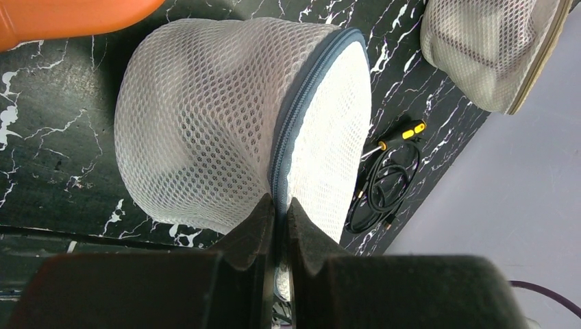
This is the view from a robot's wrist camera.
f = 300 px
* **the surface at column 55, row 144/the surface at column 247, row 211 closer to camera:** the surface at column 247, row 211
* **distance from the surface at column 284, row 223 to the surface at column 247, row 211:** 0.032 m
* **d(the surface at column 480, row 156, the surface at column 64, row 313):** 0.791 m
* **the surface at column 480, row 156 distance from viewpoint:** 0.667 m
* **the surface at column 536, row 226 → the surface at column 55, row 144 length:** 0.762 m
